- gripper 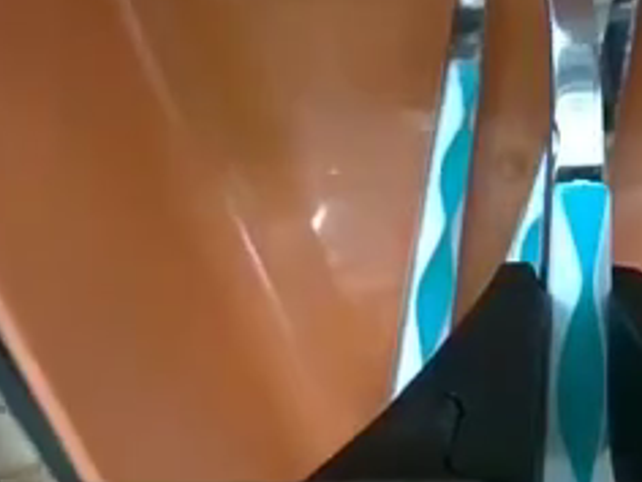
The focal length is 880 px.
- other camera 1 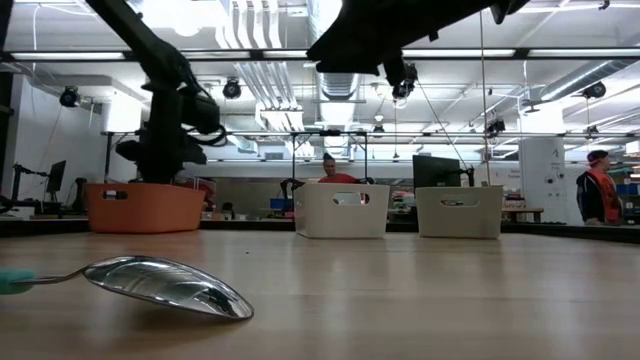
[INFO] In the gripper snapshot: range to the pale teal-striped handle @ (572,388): 8.8 cm.
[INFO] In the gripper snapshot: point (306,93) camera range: 16.1 cm.
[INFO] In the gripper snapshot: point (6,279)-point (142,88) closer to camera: Point (6,279).
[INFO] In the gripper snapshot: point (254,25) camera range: 15.8 cm.
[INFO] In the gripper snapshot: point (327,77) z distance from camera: 15.8 cm.
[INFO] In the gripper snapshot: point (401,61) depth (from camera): 15.3 cm.
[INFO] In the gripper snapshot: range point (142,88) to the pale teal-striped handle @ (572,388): 10.5 cm.
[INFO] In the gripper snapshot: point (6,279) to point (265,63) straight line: 5.6 cm.
